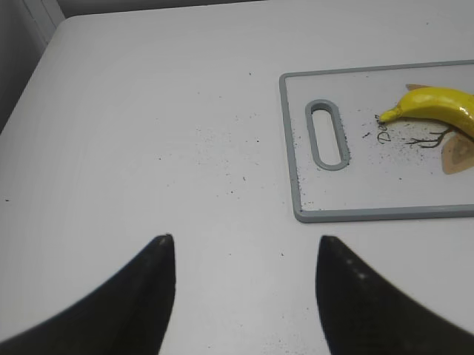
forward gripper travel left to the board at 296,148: 304 mm
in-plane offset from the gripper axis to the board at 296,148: right: 63 mm, down: 56 mm
